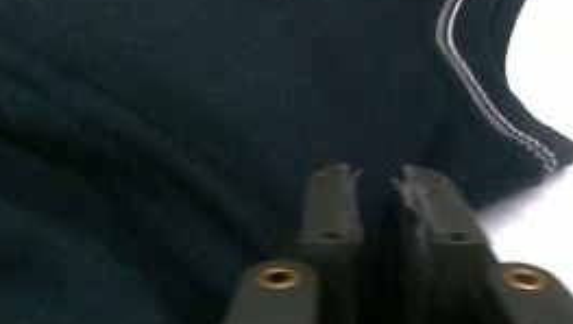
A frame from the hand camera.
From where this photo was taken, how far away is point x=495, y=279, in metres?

0.066 m from the camera.

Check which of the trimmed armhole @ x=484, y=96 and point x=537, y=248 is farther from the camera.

The farther one is the trimmed armhole @ x=484, y=96.

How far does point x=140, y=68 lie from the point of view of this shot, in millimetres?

It's 203 mm away.

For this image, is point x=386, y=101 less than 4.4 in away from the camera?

No.

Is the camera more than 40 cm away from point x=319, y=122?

No.

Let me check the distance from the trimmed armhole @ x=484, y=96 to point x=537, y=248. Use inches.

Somewhere around 2.4 in.

